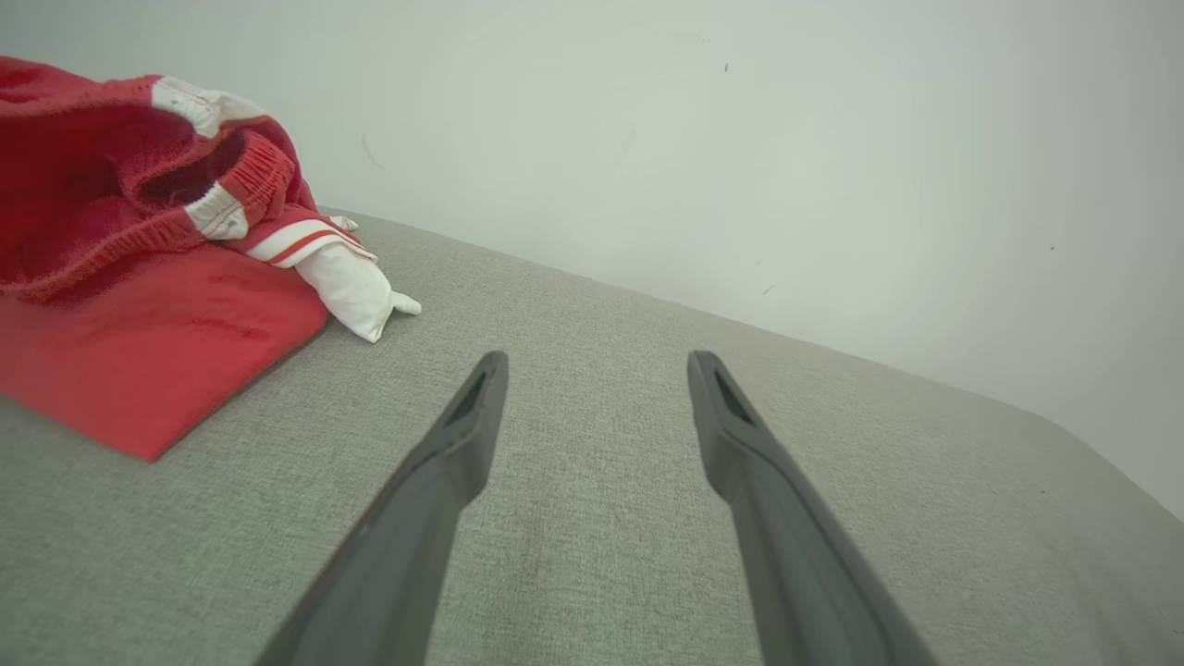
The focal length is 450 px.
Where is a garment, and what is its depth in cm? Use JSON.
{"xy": [139, 278], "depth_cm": 17.5}
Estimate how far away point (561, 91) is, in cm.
51.8
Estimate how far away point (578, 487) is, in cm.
21.0
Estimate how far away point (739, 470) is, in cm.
7.5
